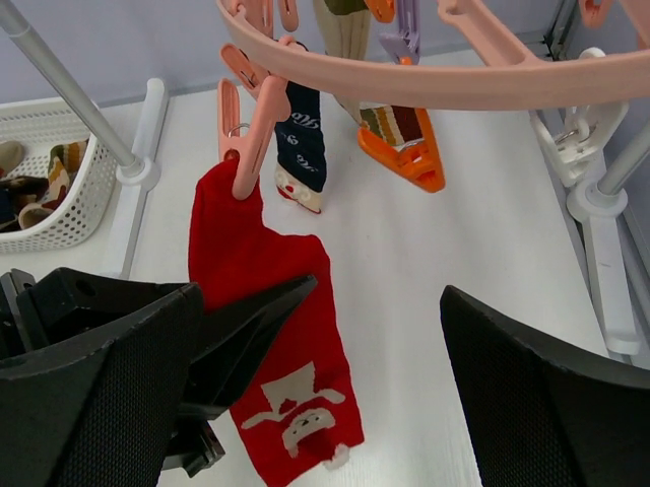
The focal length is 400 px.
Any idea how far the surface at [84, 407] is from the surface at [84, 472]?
Around 1.4 centimeters

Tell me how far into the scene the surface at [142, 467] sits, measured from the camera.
Around 10.1 centimeters

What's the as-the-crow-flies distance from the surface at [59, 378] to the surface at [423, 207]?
Around 48.3 centimeters

